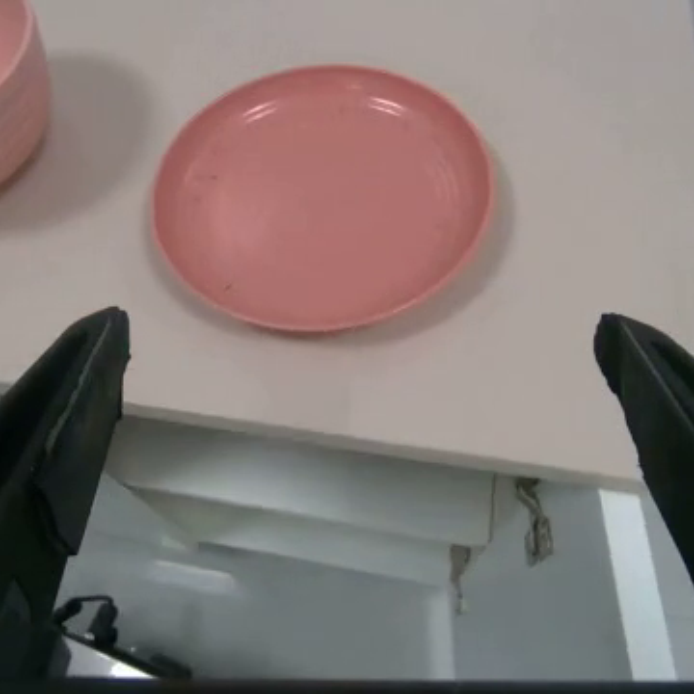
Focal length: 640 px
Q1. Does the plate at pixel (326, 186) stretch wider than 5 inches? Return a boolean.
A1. true

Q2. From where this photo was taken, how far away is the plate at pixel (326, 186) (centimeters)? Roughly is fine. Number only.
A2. 36

